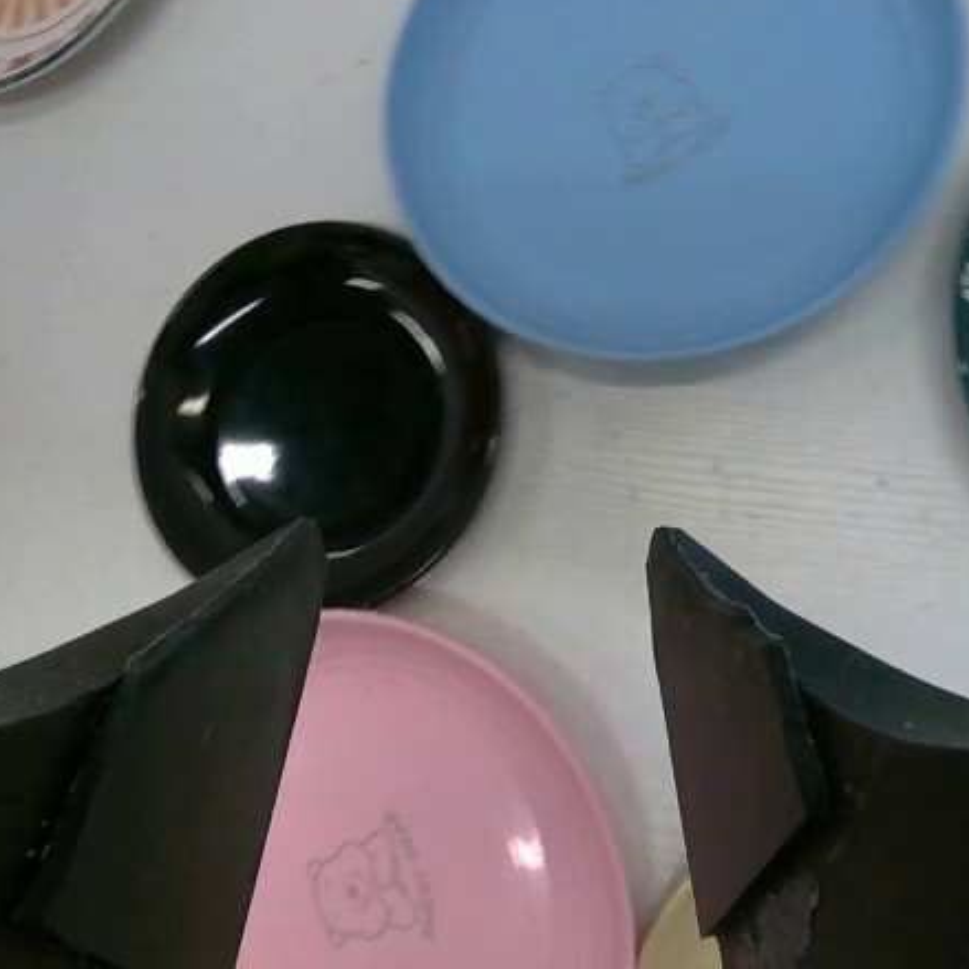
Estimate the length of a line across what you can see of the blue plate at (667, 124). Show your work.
True span: about 19.6 cm
Opposite edges: (387, 134), (954, 134)
Apparent span = 954 - 387 = 567 px
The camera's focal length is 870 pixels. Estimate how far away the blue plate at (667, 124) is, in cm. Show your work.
Distance = focal length * true span / apparent span = 870 * 19.6 / 567 = 30.1 cm
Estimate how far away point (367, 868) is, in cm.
30.7
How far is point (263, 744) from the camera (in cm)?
11.8
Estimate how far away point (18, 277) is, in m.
0.385
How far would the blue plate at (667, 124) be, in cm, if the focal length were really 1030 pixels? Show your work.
Distance = focal length * true span / apparent span = 1030 * 19.6 / 567 = 35.6 cm
